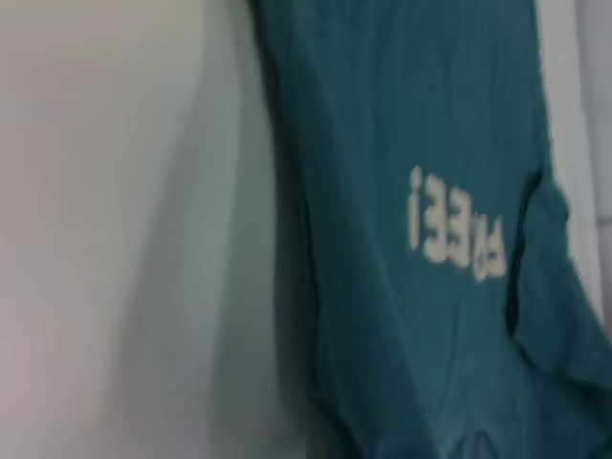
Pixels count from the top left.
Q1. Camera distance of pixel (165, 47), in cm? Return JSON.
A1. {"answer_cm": 20.5}

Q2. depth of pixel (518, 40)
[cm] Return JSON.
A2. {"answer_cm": 58.6}

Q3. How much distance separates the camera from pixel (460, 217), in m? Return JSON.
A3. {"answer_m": 0.414}

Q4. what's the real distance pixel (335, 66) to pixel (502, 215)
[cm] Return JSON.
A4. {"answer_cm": 26.5}

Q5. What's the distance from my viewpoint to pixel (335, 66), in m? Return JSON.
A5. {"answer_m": 0.286}

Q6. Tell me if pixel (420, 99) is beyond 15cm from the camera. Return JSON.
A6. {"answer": true}

